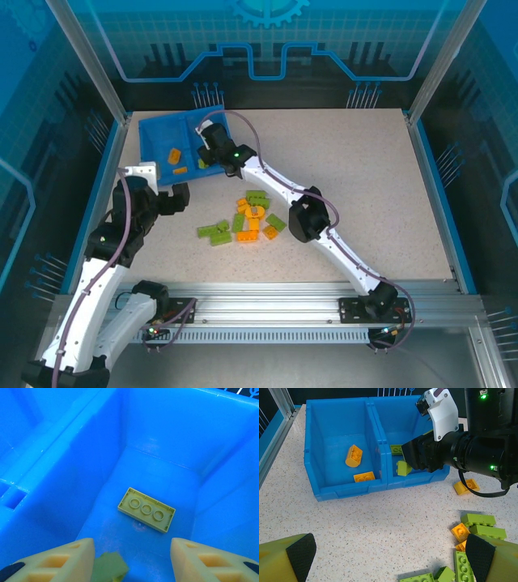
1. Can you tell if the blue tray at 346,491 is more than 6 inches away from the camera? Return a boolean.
True
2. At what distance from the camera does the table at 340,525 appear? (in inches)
Roughly 13.4 inches from the viewpoint.
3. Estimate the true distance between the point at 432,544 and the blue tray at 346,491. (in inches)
I'd say 8.5 inches.
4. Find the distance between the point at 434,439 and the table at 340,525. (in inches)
The distance is about 10.1 inches.
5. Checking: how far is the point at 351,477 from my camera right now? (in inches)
Roughly 15.9 inches from the viewpoint.
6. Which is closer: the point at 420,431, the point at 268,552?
Should be the point at 268,552.
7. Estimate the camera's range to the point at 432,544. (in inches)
Approximately 13.3 inches.
